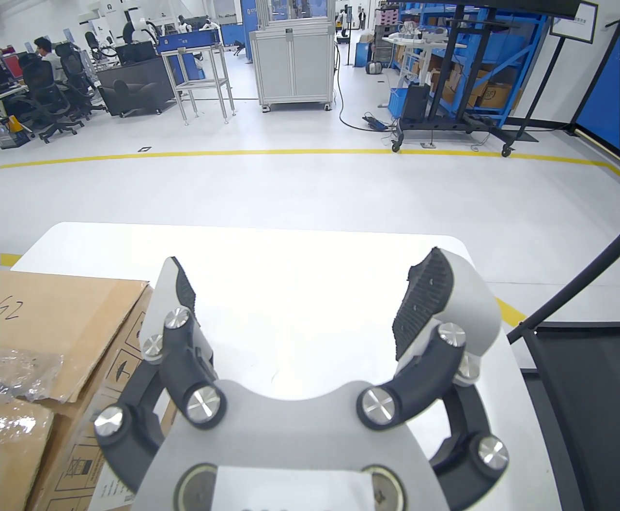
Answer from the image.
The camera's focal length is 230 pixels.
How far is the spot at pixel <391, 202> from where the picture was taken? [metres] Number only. 1.558
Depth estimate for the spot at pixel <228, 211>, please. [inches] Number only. 63.3
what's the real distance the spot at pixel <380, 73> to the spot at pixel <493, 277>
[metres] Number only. 5.090
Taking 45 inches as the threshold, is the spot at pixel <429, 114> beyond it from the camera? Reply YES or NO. YES
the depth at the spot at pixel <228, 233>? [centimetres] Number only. 51.9
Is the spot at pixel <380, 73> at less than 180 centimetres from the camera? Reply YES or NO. NO
